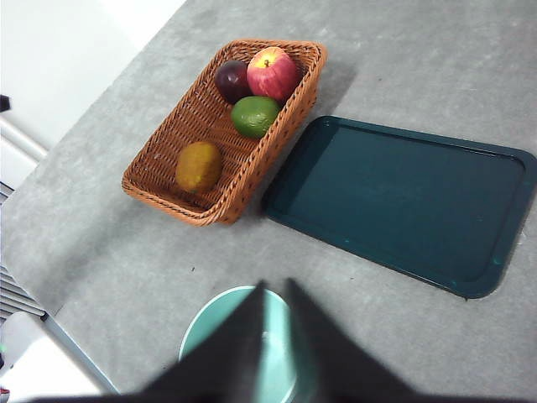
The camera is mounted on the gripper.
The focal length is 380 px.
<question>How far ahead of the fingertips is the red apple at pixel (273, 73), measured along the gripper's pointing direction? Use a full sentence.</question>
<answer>Ignoring sideways offset, the red apple at pixel (273, 73) is ahead of the fingertips along the gripper's axis by 0.406 metres.</answer>
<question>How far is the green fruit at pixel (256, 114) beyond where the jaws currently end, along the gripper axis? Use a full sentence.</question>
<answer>Measured along the approach axis, the fingertips are short of the green fruit at pixel (256, 114) by 0.382 metres.</answer>
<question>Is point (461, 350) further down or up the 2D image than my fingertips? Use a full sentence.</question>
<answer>Point (461, 350) is further down in the 2D image.</answer>
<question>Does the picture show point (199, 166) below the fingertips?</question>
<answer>Nope.</answer>
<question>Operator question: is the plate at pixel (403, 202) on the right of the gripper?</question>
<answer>Yep.</answer>
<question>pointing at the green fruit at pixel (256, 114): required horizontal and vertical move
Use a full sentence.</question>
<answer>Along its own axes, the gripper should go toward the green fruit at pixel (256, 114) by 0.024 metres left and 0.000 metres up.</answer>
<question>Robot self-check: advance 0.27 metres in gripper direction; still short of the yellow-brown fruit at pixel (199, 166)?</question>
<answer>Yep.</answer>
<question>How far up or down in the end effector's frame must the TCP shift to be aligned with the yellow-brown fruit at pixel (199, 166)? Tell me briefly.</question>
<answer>It's 0.061 metres down in the gripper's frame.</answer>
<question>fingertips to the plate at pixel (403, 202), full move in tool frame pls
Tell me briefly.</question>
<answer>It's 0.134 metres right, 0.074 metres down and 0.266 metres forward.</answer>
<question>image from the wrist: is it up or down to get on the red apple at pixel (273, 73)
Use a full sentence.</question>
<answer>For the fingers to point right at the red apple at pixel (273, 73), the wrist-cam view says move up.</answer>
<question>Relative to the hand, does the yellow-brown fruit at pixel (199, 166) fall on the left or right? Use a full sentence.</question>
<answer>To bring the tool in line with the yellow-brown fruit at pixel (199, 166), nudge it left.</answer>
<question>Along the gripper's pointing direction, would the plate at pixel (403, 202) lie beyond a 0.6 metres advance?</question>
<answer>Nope.</answer>
